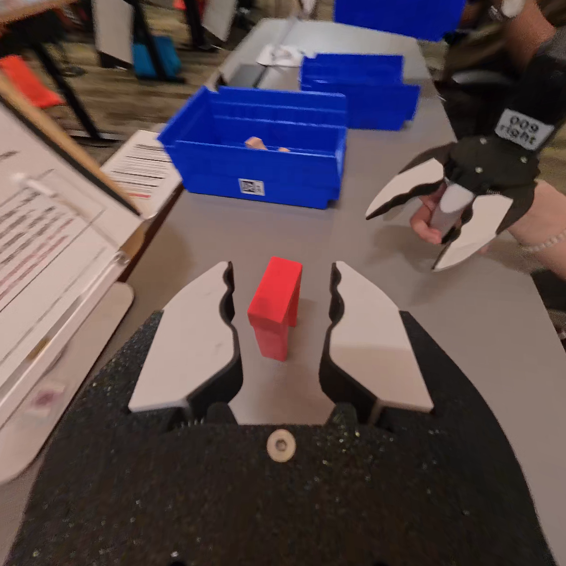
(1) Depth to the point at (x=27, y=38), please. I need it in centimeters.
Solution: Roughly 120.0 centimeters from the viewpoint.
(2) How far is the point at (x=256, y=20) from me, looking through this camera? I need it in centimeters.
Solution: The point at (x=256, y=20) sits about 366.1 centimeters away.
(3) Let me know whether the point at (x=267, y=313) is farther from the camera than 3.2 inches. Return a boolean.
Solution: True
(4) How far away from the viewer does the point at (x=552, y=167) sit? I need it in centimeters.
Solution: 171.7 centimeters or so.
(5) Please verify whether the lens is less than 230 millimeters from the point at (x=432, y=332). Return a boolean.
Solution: False
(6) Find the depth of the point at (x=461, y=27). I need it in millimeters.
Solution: I'd estimate 620 millimeters.
